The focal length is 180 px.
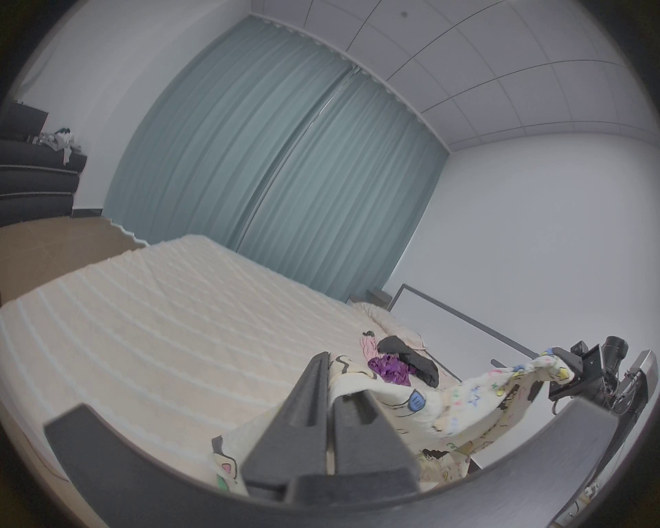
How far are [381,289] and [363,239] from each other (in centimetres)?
72.6

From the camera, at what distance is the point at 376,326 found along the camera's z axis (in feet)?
4.587

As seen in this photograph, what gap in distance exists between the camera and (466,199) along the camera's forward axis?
1.606 metres

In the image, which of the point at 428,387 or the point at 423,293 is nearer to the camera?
the point at 428,387

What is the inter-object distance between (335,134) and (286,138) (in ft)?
1.649

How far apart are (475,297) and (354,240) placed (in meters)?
1.273

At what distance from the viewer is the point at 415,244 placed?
6.749 feet

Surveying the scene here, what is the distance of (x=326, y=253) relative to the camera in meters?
1.831

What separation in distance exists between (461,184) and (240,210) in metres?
2.448

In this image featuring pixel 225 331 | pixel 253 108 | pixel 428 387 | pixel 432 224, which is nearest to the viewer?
pixel 225 331

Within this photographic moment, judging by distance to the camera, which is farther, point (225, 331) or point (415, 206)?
point (415, 206)

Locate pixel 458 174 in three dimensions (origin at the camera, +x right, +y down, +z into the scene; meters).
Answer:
(1.644, -1.138, 1.822)

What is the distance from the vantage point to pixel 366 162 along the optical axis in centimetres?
174.2

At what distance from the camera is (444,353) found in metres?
1.171

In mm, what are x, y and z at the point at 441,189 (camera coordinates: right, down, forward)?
(1478, -979, 2007)

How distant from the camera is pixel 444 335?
125.1 centimetres

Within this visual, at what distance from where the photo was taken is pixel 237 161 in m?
1.358

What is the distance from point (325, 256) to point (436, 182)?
1.856 meters

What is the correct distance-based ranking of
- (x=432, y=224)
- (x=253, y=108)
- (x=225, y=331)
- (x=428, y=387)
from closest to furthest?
(x=225, y=331)
(x=428, y=387)
(x=253, y=108)
(x=432, y=224)

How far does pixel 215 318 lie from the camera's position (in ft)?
1.629

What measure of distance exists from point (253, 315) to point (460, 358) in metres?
1.431

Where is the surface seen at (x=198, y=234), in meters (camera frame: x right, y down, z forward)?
(-1.189, -0.266, 1.384)

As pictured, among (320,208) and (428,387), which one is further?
(320,208)
